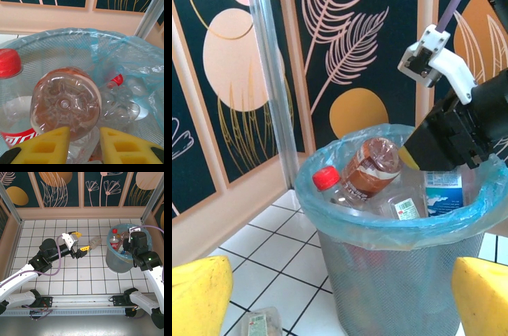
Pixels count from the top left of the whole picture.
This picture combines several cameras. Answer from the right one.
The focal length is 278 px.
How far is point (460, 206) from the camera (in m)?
0.299
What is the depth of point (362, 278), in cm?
33.9
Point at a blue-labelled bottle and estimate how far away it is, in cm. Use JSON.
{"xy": [444, 190], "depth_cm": 30.5}
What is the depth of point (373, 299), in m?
0.351
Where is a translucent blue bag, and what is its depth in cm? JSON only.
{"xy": [409, 227], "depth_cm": 25.6}
